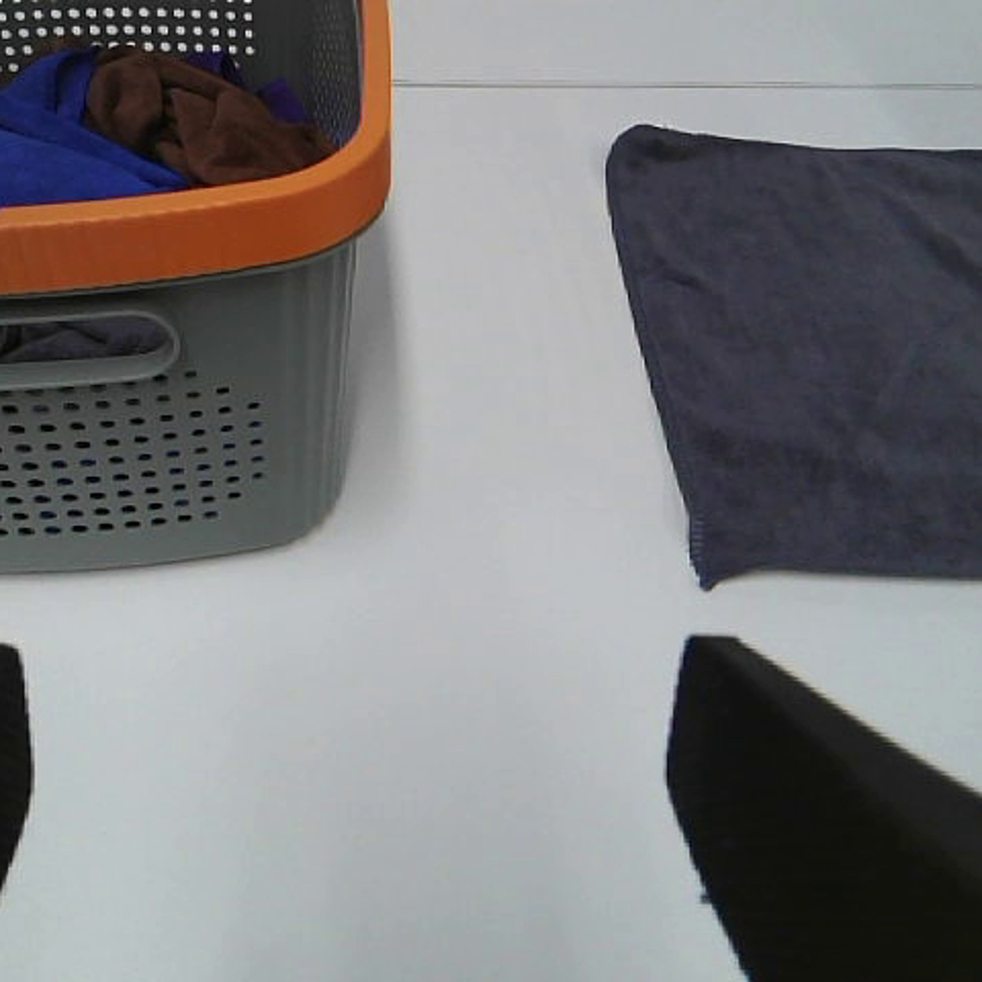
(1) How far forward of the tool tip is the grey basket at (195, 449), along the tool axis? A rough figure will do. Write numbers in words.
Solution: twenty-five centimetres
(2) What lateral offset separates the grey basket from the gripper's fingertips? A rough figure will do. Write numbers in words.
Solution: left: five centimetres
